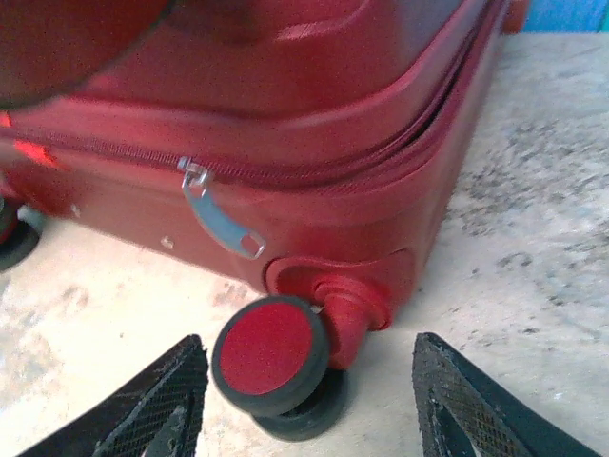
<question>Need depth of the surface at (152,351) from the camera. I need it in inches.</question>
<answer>roughly 9.2in</answer>
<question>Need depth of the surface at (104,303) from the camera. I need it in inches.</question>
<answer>roughly 10.6in</answer>
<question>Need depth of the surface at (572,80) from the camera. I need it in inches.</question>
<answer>roughly 13.9in</answer>
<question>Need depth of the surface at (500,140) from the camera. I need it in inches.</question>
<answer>roughly 12.3in</answer>
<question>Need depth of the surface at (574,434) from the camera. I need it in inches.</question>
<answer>roughly 6.4in</answer>
